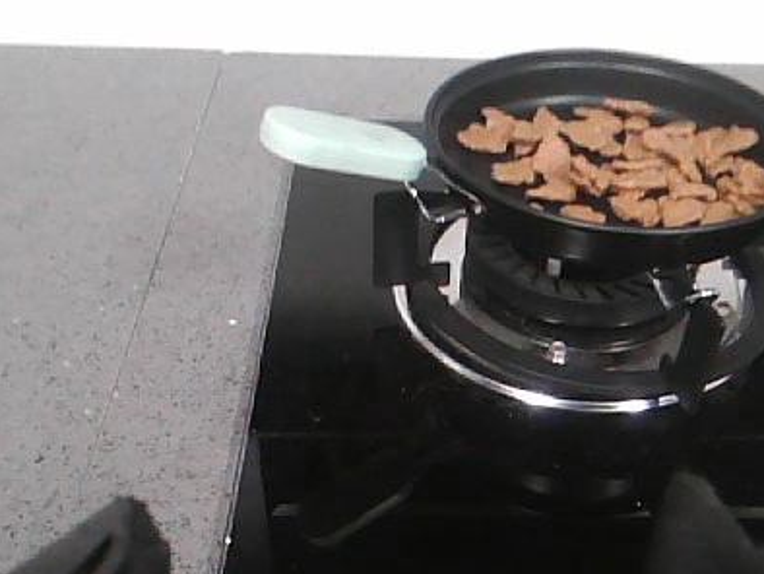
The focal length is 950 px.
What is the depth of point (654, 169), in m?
0.42
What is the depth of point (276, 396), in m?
0.41
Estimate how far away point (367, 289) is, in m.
0.46
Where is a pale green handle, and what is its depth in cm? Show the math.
Pixel: (305, 136)
Endpoints: (260, 128), (425, 161)
Size in pixels = sqrt((425 - 260)^2 + (161 - 128)^2) = 168 px
Real size: about 6.2 cm
Depth = focal length * real size / size in pixels = 950 * 6.2 / 168 = 35.1 cm
